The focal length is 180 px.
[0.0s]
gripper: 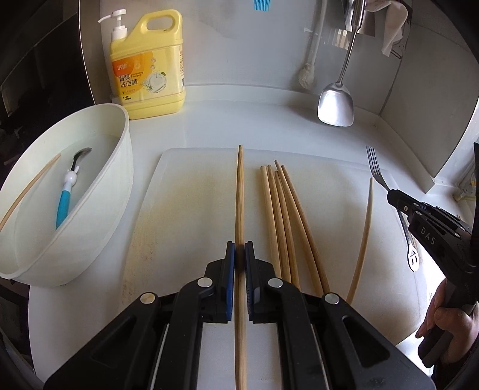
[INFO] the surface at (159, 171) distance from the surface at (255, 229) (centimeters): 13
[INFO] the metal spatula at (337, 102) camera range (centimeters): 30
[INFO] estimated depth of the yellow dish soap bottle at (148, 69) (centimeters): 23
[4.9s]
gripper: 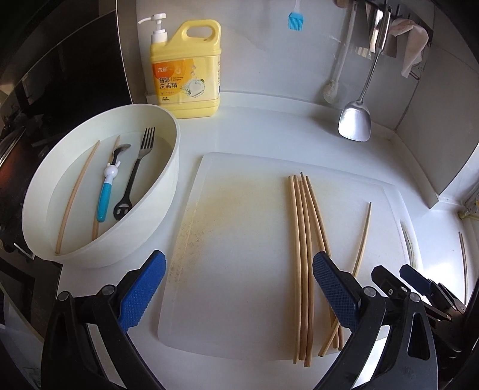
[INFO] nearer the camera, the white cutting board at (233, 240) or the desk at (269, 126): white cutting board
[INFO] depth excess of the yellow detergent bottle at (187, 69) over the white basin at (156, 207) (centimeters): 9
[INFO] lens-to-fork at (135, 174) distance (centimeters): 23
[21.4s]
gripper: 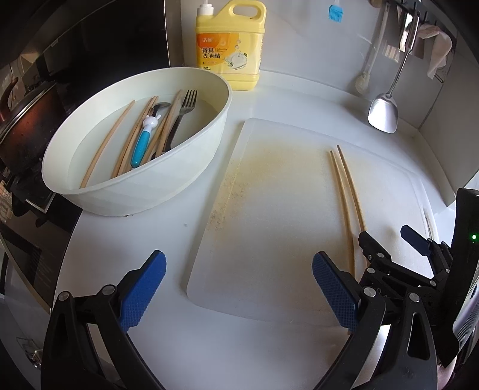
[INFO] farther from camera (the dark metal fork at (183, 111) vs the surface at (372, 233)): dark metal fork at (183, 111)
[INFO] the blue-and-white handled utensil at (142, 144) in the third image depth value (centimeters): 20
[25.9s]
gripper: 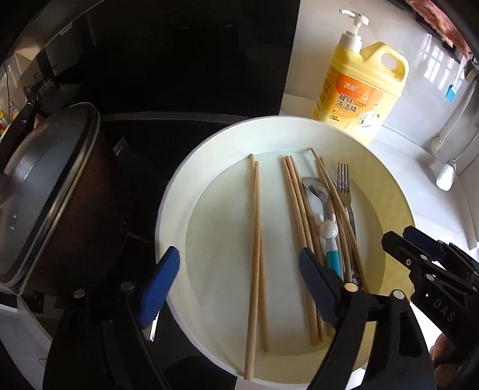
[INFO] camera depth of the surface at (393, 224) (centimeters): 18
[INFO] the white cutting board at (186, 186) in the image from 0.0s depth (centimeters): 20
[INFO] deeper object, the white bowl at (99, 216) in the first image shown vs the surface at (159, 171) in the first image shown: surface at (159, 171) in the first image shown
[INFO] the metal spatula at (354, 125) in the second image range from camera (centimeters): 33
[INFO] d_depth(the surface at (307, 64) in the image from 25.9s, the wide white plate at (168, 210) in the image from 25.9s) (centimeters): 10
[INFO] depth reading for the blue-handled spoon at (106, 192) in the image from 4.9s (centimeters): 20
